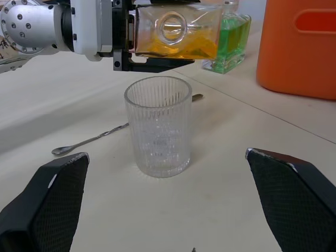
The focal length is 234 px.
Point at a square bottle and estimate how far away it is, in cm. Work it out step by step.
Position in the image: (176, 33)
Endpoints: (135, 29), (219, 32)
Apparent size = √((219 - 135)² + (32 - 29)²) = 84 px
Real size ≈ 8.1 cm
Distance from the camera = focal length × real size / apparent size = 234 × 8.1 / 84 = 22.6 cm
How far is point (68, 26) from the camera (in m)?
0.24
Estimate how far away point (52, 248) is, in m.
0.07
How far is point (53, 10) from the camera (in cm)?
23.3
